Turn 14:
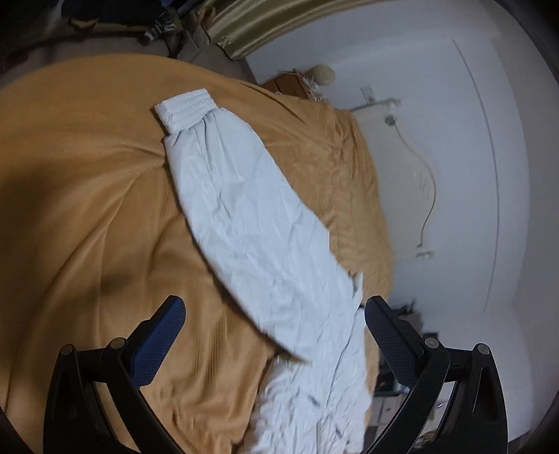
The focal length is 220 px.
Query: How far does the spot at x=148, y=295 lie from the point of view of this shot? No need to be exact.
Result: 157 mm
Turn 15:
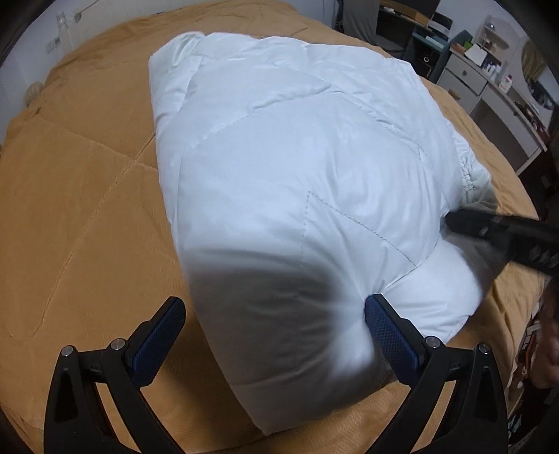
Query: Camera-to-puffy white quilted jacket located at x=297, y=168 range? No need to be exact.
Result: 99 mm
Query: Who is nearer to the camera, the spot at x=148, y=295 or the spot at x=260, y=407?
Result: the spot at x=260, y=407
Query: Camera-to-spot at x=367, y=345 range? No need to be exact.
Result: 94 mm
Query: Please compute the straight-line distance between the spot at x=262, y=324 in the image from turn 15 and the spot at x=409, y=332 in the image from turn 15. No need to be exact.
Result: 63 mm
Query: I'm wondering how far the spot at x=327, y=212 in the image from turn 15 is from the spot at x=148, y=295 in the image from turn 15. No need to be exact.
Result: 168 mm
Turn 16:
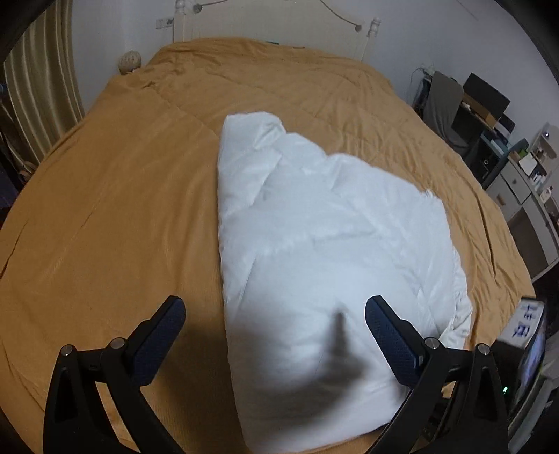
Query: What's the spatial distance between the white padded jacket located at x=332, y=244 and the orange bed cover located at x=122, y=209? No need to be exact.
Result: 301 mm
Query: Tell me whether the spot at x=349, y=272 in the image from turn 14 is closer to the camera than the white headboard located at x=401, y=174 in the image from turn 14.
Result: yes
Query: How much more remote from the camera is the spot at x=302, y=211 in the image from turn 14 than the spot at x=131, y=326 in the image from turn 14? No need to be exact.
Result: 285 mm
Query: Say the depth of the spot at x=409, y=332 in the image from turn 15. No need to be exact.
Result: 68 mm
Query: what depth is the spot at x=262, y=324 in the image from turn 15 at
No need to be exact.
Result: 89 mm
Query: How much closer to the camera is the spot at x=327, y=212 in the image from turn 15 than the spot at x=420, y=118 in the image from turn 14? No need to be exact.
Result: 1197 mm
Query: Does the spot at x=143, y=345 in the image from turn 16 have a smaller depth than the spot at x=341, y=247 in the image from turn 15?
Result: yes
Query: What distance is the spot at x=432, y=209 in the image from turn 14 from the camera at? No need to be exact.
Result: 1622 mm
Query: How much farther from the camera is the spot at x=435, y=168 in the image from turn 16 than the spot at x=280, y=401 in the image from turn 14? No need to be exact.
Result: 229 mm
